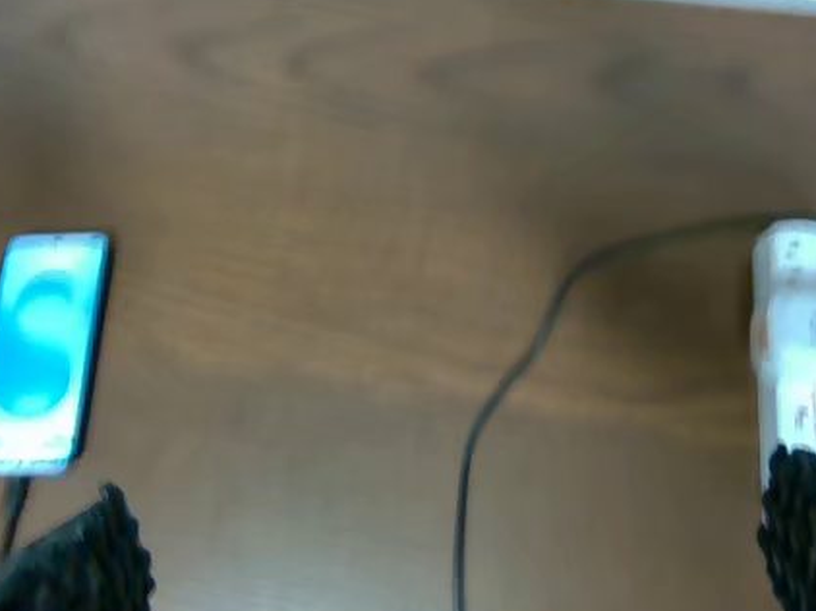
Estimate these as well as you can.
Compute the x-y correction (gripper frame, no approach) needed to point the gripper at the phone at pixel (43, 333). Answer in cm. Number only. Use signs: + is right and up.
[-25.8, -11.7]
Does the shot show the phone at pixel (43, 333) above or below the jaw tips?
above
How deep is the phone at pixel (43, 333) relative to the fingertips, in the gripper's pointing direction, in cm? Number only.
29.2
